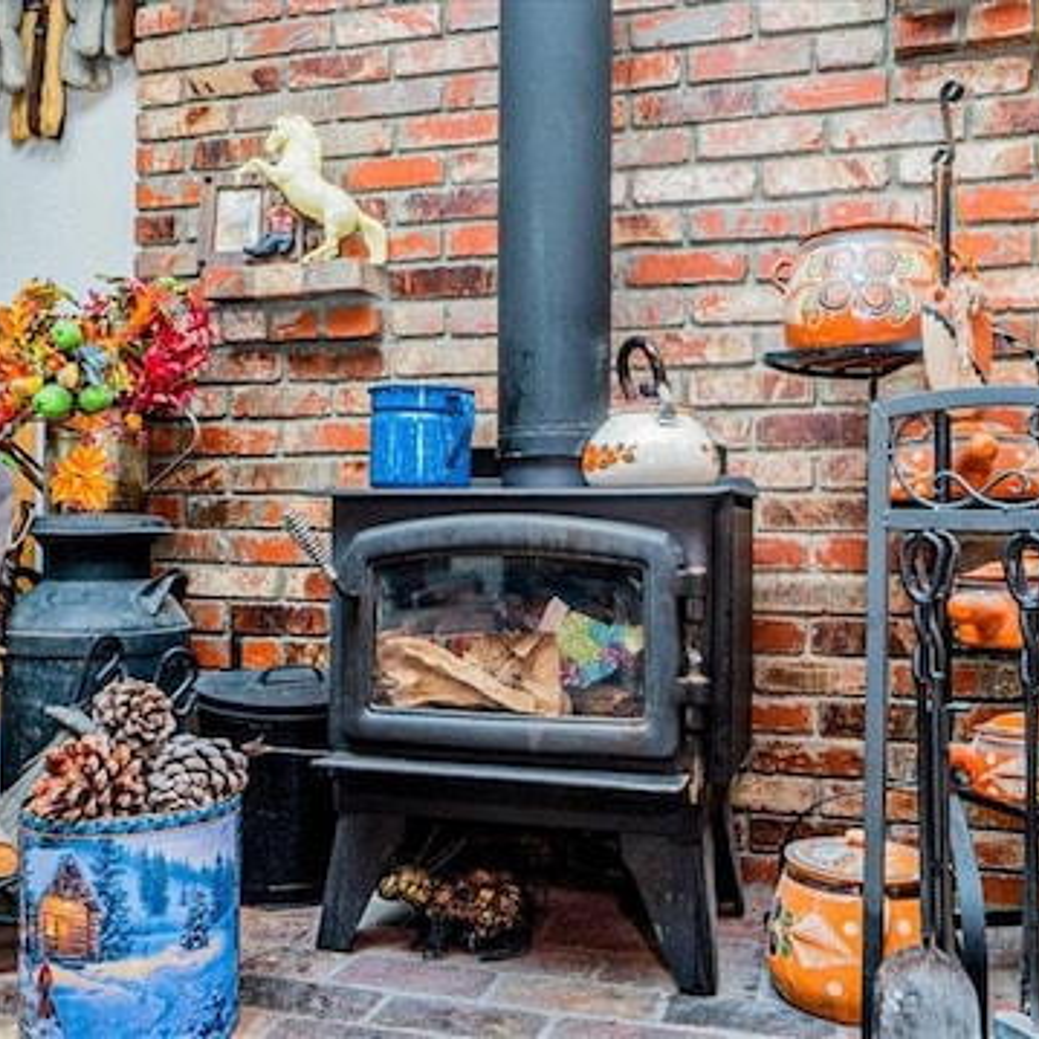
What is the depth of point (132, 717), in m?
1.603
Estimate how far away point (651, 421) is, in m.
1.693
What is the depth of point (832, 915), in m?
1.537
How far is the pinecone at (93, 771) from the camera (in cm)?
148.8
